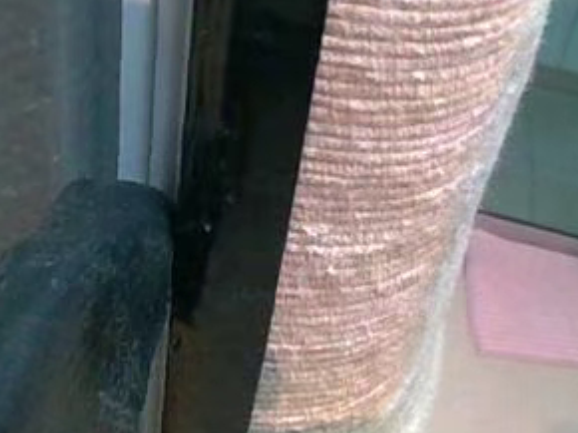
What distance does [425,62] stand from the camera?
8.0cm

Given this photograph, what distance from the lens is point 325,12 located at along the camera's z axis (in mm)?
70

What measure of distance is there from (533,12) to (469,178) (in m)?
0.023

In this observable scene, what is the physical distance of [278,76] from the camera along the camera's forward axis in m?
0.073

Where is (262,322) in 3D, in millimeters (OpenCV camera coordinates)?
(-3, 12, 95)

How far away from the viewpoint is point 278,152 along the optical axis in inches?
3.10

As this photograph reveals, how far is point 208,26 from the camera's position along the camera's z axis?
2.88 inches

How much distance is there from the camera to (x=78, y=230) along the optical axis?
8.3 centimetres

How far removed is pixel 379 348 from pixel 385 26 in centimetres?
4.5

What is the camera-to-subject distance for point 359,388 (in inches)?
4.22

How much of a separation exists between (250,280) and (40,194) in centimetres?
3.1

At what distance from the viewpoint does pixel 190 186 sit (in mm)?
87

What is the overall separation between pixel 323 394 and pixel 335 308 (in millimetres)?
16

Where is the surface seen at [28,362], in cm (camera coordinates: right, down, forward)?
(-2.0, 1.1, 6.5)

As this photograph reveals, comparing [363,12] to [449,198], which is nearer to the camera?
[363,12]

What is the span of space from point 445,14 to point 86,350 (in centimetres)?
4.5

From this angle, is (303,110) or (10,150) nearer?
(303,110)

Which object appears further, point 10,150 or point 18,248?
point 10,150

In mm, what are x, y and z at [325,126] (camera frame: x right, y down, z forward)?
(4, -9, 78)

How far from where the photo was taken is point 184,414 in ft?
0.353
